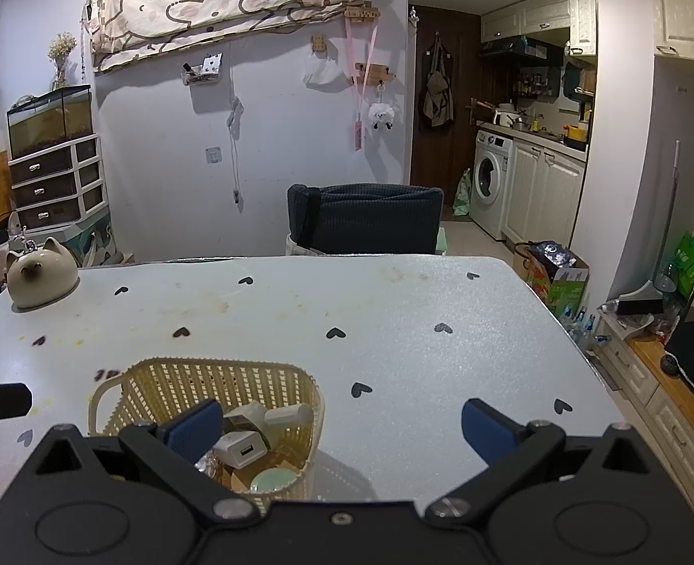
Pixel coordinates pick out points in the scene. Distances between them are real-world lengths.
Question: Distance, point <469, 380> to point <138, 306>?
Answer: 54.9 cm

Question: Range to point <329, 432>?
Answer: 37.2 cm

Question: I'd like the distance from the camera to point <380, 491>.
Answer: 30.6 cm

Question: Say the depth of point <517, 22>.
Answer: 206.2 cm

